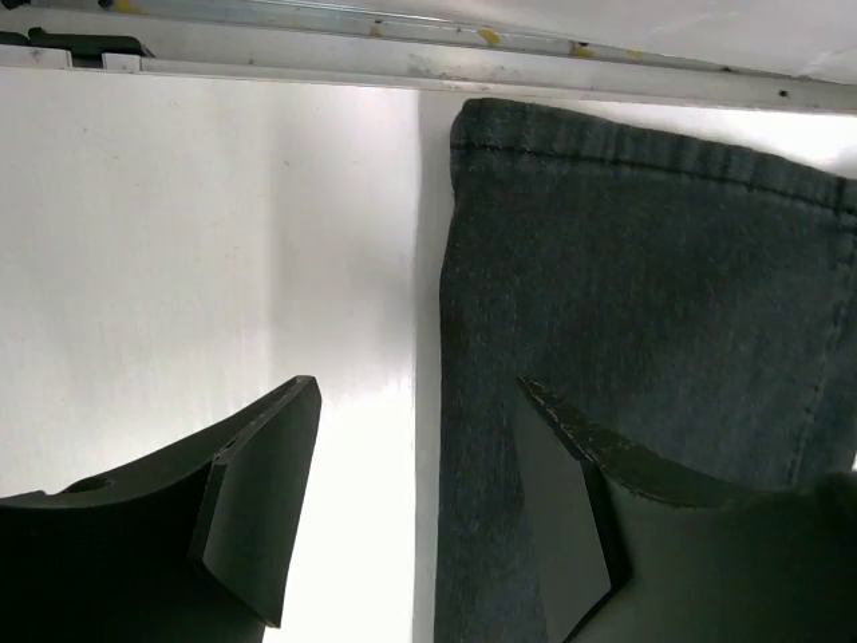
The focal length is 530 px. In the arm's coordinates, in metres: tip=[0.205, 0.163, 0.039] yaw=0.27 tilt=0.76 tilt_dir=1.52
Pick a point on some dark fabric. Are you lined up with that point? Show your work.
Dark fabric: pixel (662, 275)
Going straight down, the gripper lands at: (385, 357)
Error right in the picture ≈ 0.111 m
Error up in the picture ≈ 0.025 m
Picture right, in the arm's axes = (cos(yaw), sin(yaw)) = (cos(0.27), sin(0.27)) = (0.964, 0.267)
Picture up, in the arm's axes = (-sin(yaw), cos(yaw)) = (-0.267, 0.964)
Move = error right × picture right + error up × picture up = 0.111 × (0.964, 0.267) + 0.025 × (-0.267, 0.964) = (0.100, 0.054) m
Goal = tip + move = (0.205, 0.163) + (0.100, 0.054) = (0.305, 0.217) m
Length of the move = √(0.100² + 0.054²) = 0.114 m
Lined up (within 0.02 m)? 0.114 ≥ 0.02, so no
